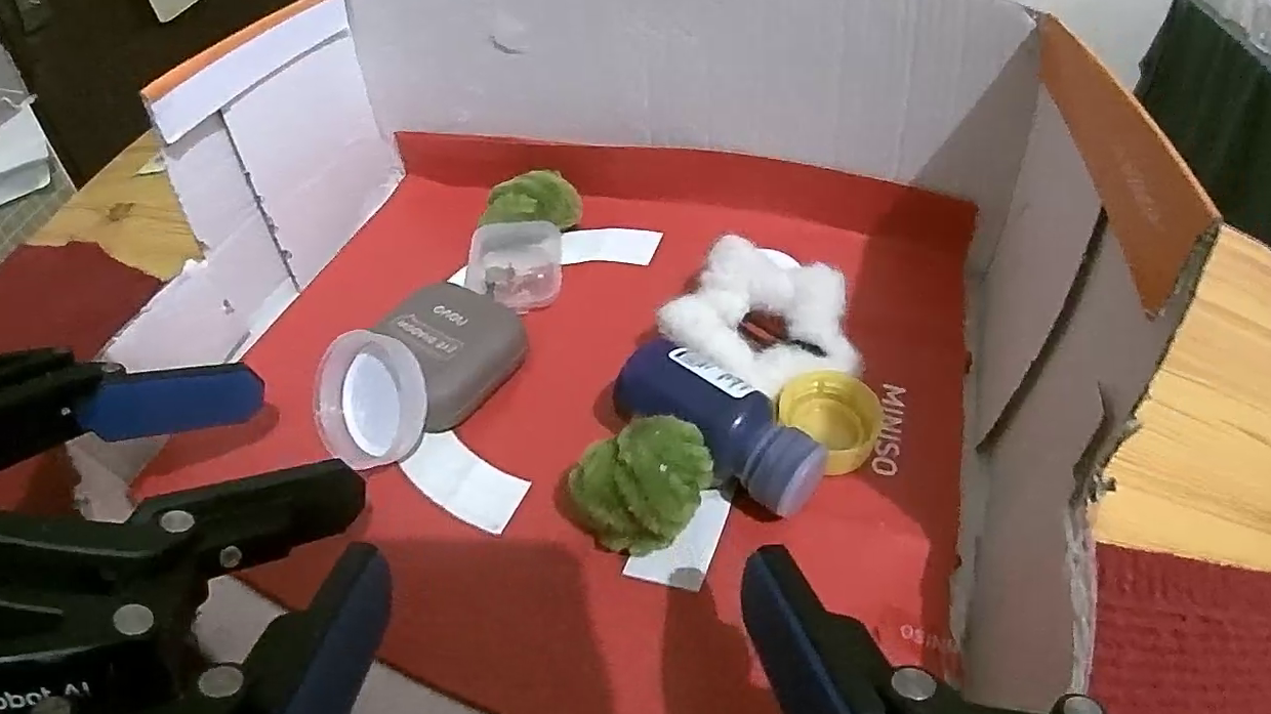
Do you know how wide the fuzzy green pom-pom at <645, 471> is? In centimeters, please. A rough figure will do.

The true width of the fuzzy green pom-pom at <645, 471> is 4 centimeters.

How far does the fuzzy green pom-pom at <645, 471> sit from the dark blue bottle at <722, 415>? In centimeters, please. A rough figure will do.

The direct distance between the dark blue bottle at <722, 415> and the fuzzy green pom-pom at <645, 471> works out to 3 centimeters.

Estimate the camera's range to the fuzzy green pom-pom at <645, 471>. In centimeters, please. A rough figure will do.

Seen from the camera, the fuzzy green pom-pom at <645, 471> lies at a depth of 14 centimeters.

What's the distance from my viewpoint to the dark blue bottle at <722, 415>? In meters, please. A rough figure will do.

The dark blue bottle at <722, 415> appears at a camera distance of 0.15 meters.

